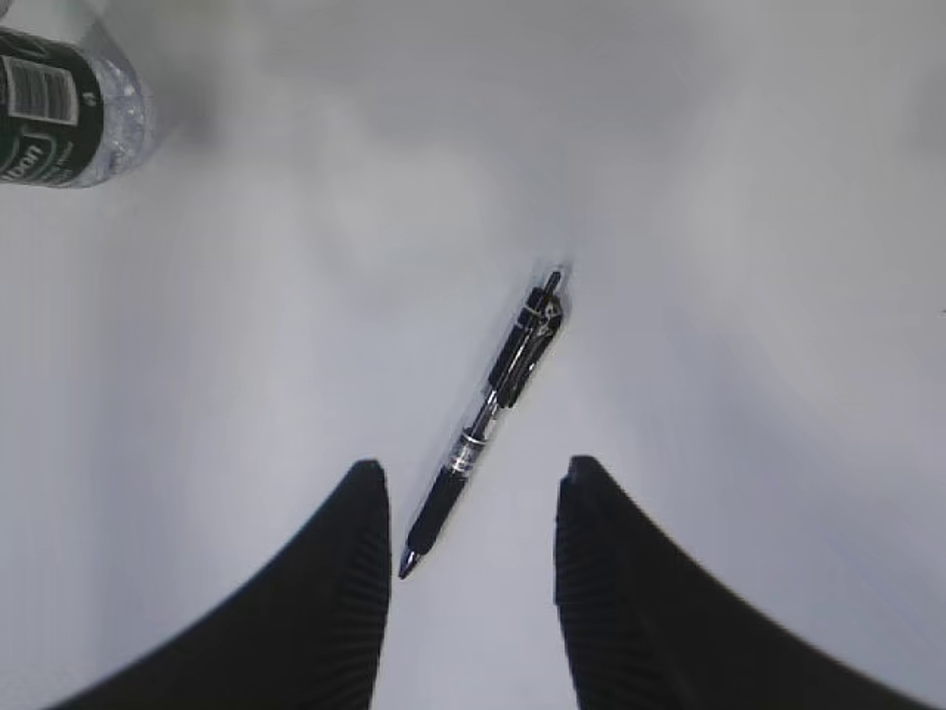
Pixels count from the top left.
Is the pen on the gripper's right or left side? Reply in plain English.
Hmm, right.
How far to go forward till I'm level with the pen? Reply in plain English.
Something like 15.3 centimetres.
